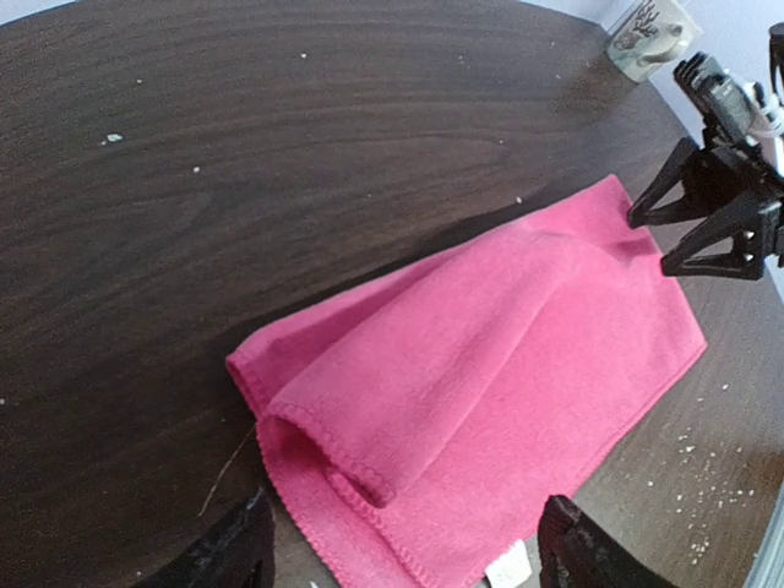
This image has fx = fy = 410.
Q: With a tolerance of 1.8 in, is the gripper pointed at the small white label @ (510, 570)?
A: No.
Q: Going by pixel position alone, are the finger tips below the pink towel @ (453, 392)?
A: Yes.
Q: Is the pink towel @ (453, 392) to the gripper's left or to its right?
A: Right.
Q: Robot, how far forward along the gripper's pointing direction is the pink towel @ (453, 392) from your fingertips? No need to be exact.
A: About 7 cm.
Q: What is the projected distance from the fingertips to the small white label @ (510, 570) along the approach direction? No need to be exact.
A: About 4 cm.
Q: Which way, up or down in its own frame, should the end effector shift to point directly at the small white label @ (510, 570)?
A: Down.
